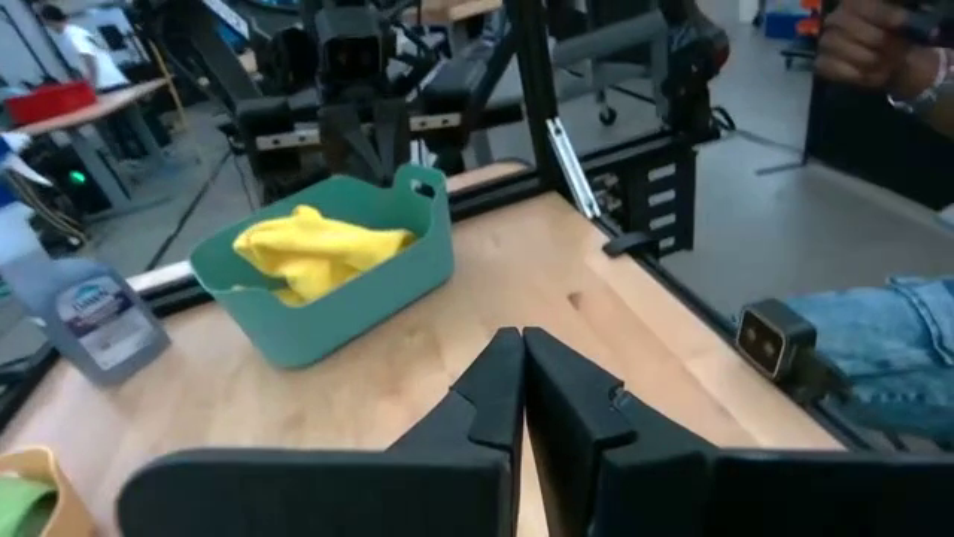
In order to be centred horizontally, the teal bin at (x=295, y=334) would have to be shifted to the right.
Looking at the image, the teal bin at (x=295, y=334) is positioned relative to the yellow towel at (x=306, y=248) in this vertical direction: down.
